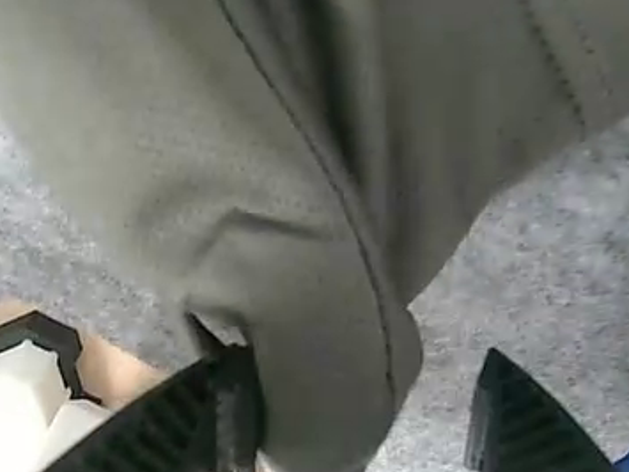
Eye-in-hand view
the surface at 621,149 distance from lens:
16 cm
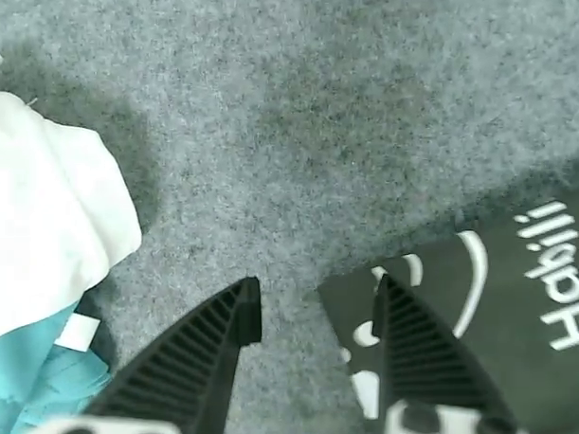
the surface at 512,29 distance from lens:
18 cm
